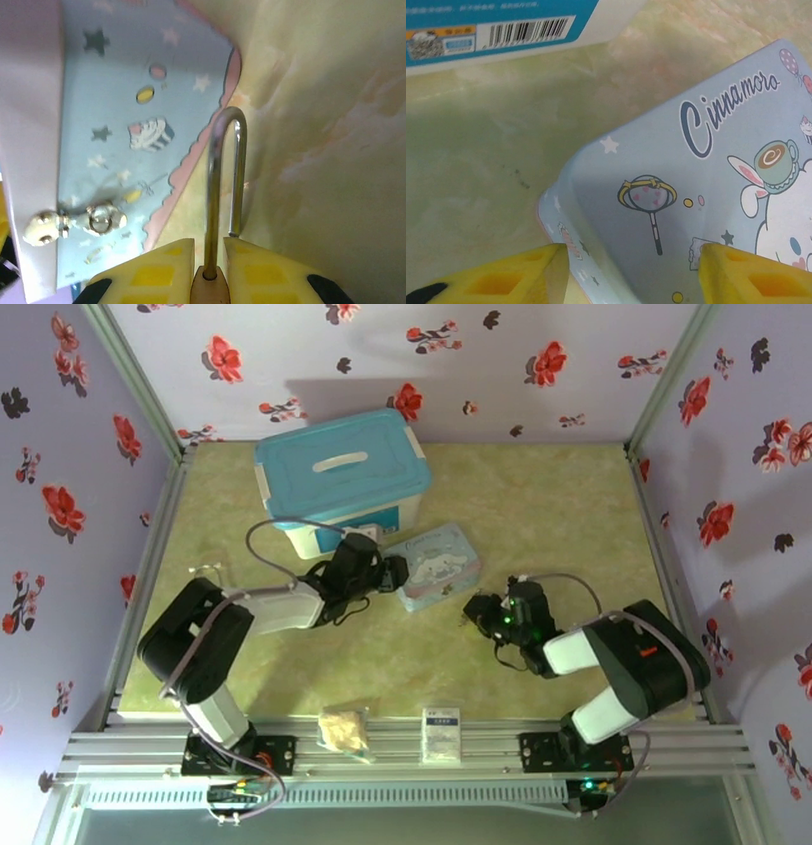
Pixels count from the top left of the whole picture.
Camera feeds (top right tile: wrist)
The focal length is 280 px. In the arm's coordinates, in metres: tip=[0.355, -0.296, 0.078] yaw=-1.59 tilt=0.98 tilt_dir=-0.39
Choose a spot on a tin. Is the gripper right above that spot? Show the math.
Tin: at (721, 196)
Spot straight below the gripper: (633, 240)
Error right in the image ≈ 0.035 m
Error up in the image ≈ 0.018 m
Image right, in the arm's axes = (cos(yaw), sin(yaw)) = (cos(-1.59), sin(-1.59)) = (-0.019, -1.000)
Image up, in the arm's axes = (-sin(yaw), cos(yaw)) = (1.000, -0.019)
Move = error right × image right + error up × image up = 0.035 × (-0.019, -1.000) + 0.018 × (1.000, -0.019) = (0.017, -0.035) m
Target = tip + move = (0.355, -0.296) + (0.017, -0.035) = (0.372, -0.331) m
Distance to move = √(0.017² + (-0.035)²) = 0.039 m
Lined up (within 0.02 m)? 0.039 ≥ 0.02, so no
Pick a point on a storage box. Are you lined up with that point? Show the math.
Storage box: at (490, 21)
Spot straight below the gripper: (633, 240)
Error right in the image ≈ -0.061 m
Error up in the image ≈ 0.086 m
Image right, in the arm's axes = (cos(yaw), sin(yaw)) = (cos(-1.59), sin(-1.59)) = (-0.019, -1.000)
Image up, in the arm's axes = (-sin(yaw), cos(yaw)) = (1.000, -0.019)
Move = error right × image right + error up × image up = -0.061 × (-0.019, -1.000) + 0.086 × (1.000, -0.019) = (0.087, 0.059) m
Target = tip + move = (0.355, -0.296) + (0.087, 0.059) = (0.442, -0.237) m
Distance to move = √(0.087² + 0.059²) = 0.105 m
Lined up (within 0.02 m)? 0.105 ≥ 0.02, so no
